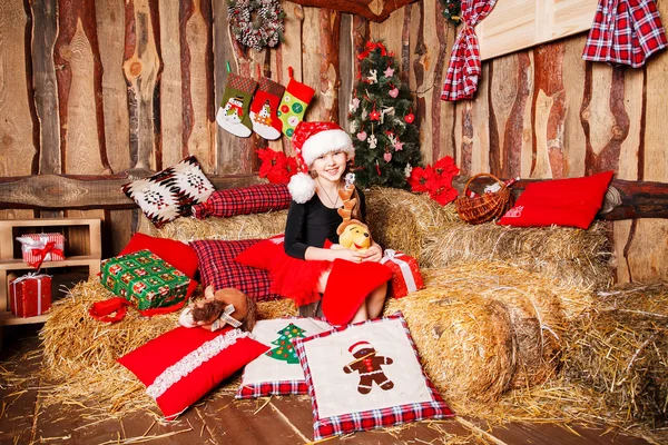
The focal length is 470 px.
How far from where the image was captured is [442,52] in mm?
4188

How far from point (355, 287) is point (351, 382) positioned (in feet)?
1.45

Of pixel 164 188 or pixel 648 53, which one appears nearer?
pixel 648 53

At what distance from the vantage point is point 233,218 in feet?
11.7

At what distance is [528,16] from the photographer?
328cm

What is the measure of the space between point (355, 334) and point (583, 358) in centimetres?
102

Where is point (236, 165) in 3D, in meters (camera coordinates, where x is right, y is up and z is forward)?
(-0.88, 0.52, 4.21)

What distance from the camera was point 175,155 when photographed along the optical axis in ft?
13.1

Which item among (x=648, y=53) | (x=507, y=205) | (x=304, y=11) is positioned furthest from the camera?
(x=304, y=11)

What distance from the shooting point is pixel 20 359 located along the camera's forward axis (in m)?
2.63

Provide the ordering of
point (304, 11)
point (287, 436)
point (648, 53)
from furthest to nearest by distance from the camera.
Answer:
point (304, 11) > point (648, 53) > point (287, 436)

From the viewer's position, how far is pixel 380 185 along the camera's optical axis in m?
4.25

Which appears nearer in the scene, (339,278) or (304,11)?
(339,278)

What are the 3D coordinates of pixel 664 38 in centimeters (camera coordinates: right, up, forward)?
(178, 99, 251)

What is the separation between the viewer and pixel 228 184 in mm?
4102

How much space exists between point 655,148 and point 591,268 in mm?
802

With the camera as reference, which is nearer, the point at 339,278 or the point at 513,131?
the point at 339,278

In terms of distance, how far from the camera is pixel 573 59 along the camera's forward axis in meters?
3.08

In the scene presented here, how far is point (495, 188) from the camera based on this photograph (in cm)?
350

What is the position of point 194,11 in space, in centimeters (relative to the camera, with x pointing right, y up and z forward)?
(-120, 180, 398)

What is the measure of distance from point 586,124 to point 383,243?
160 centimetres

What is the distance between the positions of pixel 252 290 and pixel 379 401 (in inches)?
51.1

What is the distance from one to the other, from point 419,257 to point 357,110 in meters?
1.58
